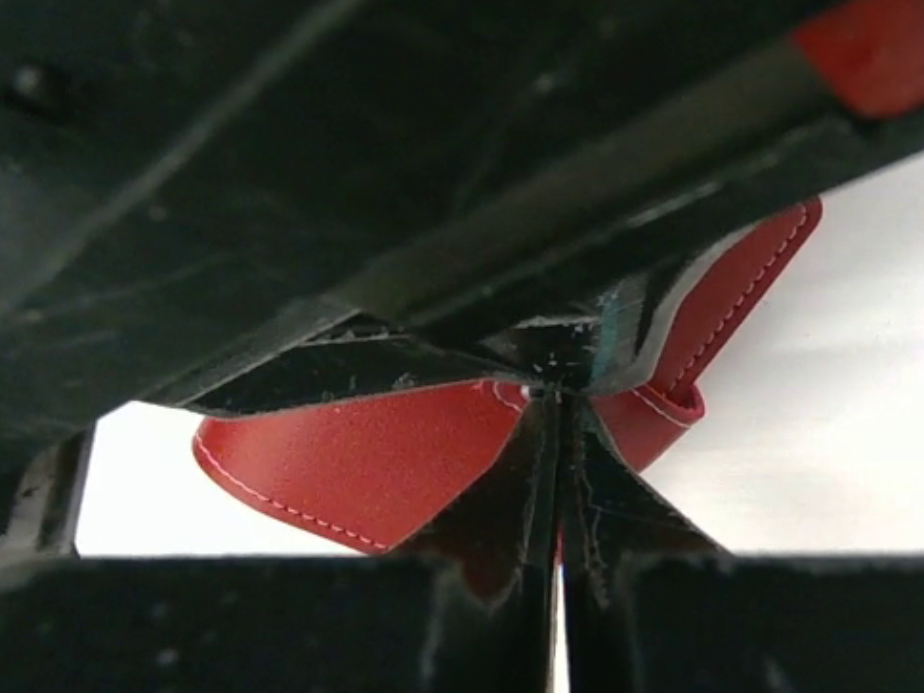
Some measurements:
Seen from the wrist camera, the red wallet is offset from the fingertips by 39 mm left.
